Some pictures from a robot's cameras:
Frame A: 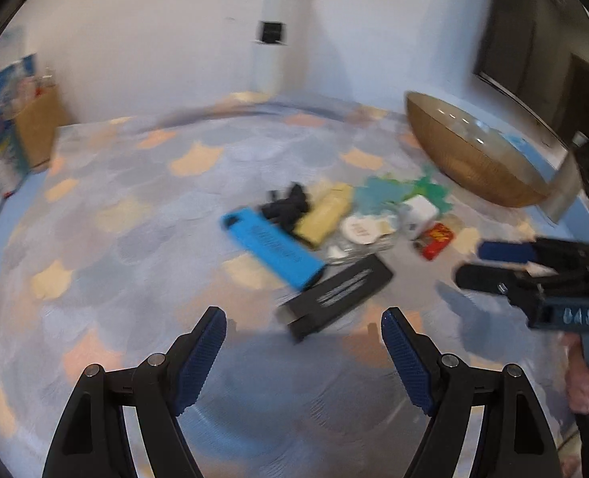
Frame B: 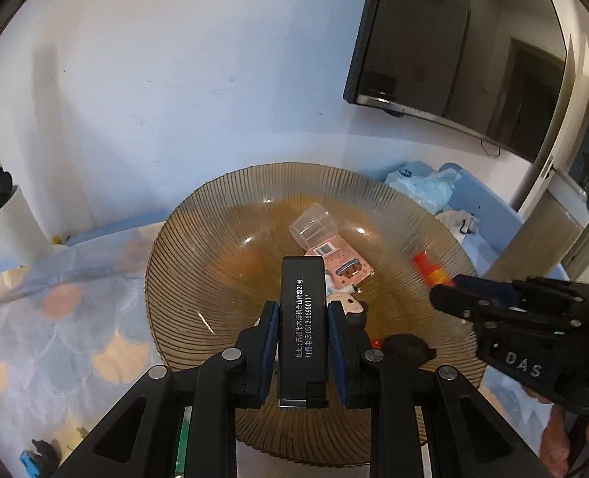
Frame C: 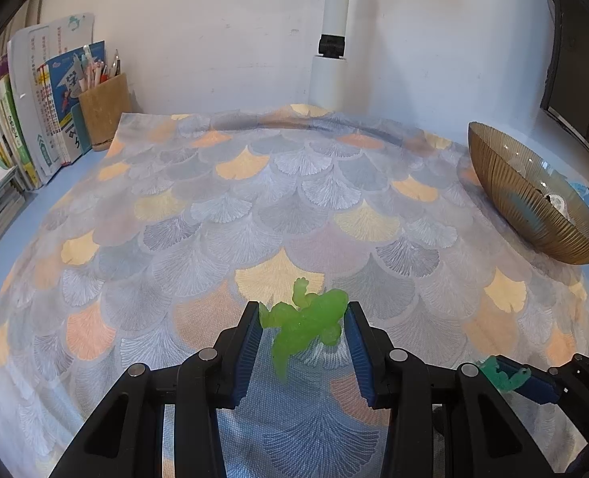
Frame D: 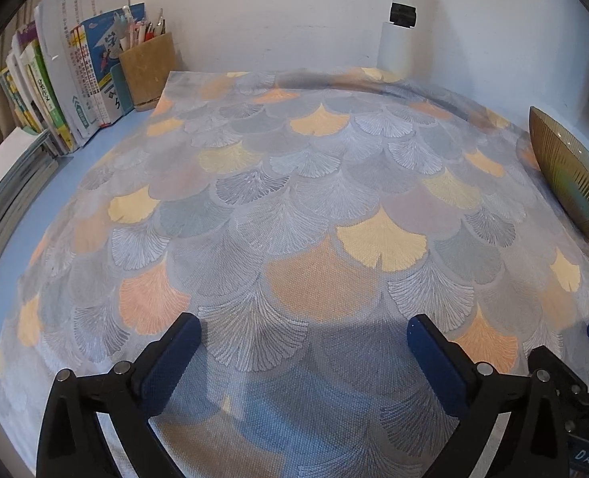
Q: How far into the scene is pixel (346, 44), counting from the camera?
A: 27.5 centimeters.
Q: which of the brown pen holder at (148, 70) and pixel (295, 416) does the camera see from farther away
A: The brown pen holder at (148, 70).
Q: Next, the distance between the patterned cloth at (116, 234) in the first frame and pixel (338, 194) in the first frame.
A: 19.0 centimeters.
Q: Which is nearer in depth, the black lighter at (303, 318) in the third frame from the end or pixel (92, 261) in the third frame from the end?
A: The black lighter at (303, 318) in the third frame from the end.
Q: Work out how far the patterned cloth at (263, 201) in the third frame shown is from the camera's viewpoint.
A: 20.7 centimeters.
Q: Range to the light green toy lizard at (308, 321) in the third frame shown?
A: 10.5 centimeters.
